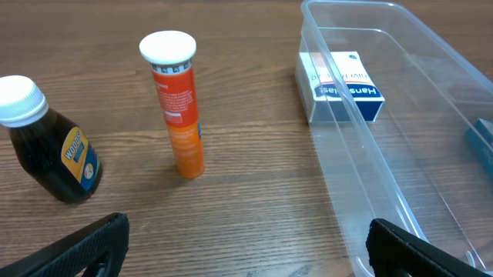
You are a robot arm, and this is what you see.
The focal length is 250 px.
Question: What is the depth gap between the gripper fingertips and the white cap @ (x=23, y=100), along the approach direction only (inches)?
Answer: 3.1 inches

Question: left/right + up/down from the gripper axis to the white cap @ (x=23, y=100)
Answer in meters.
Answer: left: 0.140 meters, up: 0.026 meters

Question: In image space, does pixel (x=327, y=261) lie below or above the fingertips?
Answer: below

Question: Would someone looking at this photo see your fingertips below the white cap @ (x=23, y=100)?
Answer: yes

